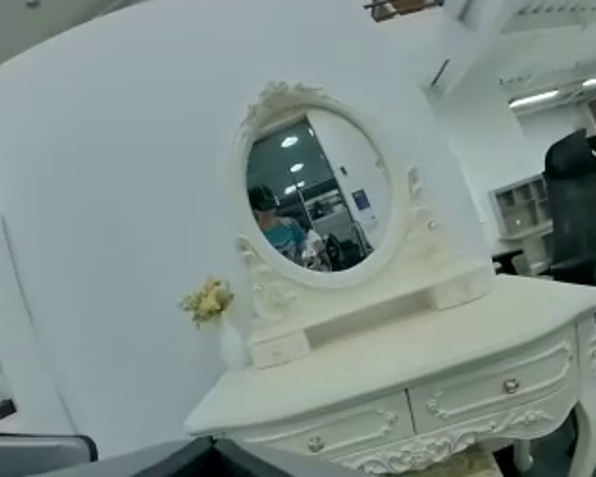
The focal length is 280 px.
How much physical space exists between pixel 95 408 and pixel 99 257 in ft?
2.341

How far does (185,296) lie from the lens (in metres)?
0.874

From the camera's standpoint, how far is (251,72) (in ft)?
3.187

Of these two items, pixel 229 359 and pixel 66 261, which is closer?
pixel 229 359

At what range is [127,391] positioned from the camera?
904 millimetres

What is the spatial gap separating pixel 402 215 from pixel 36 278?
152.5 cm

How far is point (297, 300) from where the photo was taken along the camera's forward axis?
89.0 centimetres

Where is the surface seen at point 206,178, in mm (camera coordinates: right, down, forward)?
(-300, -214, 949)

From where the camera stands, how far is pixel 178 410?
2.929 feet

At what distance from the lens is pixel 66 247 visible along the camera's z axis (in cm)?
95.8

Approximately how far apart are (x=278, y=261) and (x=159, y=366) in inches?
23.87

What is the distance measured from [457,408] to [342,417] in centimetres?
23.8

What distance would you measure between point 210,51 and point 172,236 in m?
0.712

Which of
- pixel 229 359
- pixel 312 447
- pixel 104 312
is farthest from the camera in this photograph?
pixel 104 312

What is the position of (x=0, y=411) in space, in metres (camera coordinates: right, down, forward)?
(-1.578, 0.891, 0.798)

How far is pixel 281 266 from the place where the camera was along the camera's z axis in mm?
903

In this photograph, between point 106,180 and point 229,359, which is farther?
point 106,180

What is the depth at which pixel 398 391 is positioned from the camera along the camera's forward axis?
50.5cm

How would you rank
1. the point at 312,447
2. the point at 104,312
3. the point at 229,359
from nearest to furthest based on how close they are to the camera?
the point at 312,447 < the point at 229,359 < the point at 104,312

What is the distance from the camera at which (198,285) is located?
921 mm

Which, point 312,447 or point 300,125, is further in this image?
point 300,125

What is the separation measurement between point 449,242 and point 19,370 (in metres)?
1.788

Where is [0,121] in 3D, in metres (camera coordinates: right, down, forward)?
(-1.539, -0.780, 1.032)
